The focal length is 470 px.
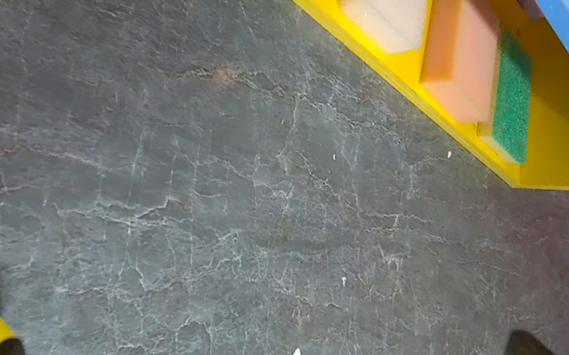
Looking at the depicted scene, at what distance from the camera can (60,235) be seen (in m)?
0.212

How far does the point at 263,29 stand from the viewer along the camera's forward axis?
291 mm

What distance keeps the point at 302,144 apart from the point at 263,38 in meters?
0.071

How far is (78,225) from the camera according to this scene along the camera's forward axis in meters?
0.217

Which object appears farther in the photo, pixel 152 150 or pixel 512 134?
pixel 512 134

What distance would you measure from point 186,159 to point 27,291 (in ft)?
0.300

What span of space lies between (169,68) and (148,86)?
1.6 centimetres

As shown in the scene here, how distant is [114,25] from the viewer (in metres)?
0.223

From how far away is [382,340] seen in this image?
1.265 feet

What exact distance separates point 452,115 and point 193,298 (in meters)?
0.283

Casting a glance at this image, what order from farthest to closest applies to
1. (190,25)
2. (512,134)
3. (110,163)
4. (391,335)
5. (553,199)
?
(553,199) > (512,134) > (391,335) > (190,25) > (110,163)

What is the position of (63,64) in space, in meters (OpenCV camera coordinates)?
(-0.100, -0.048, 0.207)

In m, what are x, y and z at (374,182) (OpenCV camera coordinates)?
(0.068, 0.001, 0.377)

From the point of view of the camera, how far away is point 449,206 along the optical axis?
46.2 cm

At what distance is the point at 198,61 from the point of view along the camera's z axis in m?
0.258

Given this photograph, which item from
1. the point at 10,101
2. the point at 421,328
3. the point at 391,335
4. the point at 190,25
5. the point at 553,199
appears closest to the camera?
the point at 10,101

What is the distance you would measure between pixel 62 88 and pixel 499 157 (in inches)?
17.19

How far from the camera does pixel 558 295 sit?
2.182ft

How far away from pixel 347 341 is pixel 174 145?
18.8 centimetres

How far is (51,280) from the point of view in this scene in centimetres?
21.1

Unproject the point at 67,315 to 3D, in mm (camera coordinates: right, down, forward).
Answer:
(-95, 54, 216)

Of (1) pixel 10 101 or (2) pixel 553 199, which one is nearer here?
(1) pixel 10 101

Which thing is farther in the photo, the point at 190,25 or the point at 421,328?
the point at 421,328
